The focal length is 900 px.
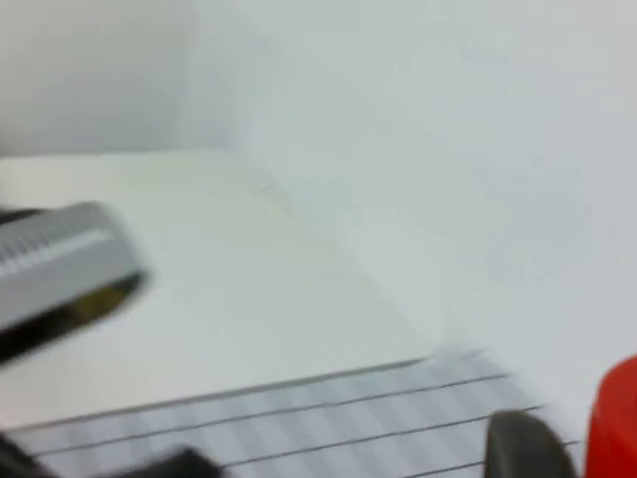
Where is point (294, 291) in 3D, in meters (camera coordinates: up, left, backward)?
(-0.054, 0.025, -0.936)

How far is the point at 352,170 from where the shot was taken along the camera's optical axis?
102.4cm

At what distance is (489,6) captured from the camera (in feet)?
2.61

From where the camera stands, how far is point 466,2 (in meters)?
0.82

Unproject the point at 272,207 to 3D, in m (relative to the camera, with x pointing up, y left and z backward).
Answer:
(0.039, 0.058, -1.126)

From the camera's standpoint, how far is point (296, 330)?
0.86 metres

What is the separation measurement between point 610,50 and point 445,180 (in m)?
0.23

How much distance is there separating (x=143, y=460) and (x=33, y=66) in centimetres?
76.5

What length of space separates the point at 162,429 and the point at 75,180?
1.736 feet

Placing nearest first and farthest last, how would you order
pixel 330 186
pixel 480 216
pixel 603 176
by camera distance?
1. pixel 603 176
2. pixel 480 216
3. pixel 330 186

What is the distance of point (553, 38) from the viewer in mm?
732

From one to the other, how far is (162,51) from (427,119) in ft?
1.88

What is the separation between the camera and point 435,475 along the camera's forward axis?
67.6cm

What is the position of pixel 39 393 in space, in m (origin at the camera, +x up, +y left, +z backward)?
(-0.123, 0.222, -0.718)

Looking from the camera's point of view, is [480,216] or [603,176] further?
[480,216]

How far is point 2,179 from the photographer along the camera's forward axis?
110.3 cm

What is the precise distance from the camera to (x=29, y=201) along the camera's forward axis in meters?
1.06

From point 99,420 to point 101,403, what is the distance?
0.03 metres

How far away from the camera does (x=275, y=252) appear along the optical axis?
3.324 ft

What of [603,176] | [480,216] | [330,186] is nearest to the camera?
[603,176]

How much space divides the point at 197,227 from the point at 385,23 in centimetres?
31.8

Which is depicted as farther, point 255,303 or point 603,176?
point 255,303

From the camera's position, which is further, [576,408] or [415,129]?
[415,129]
